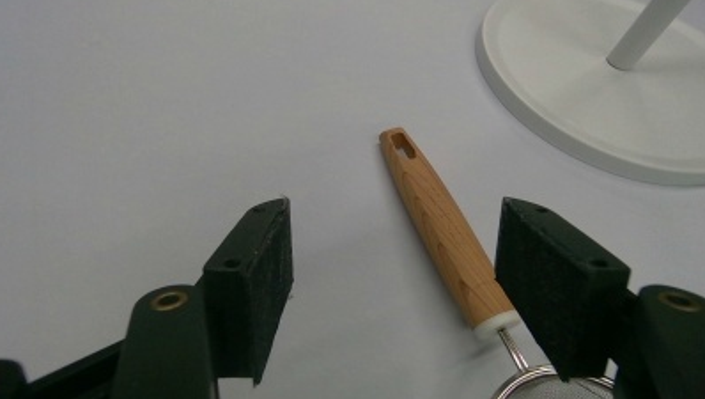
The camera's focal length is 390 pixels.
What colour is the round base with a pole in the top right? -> The round base is white.
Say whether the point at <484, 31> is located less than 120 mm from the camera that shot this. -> no
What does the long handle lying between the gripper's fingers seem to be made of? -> Wood
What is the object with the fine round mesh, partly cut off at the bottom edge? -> A mesh strainer
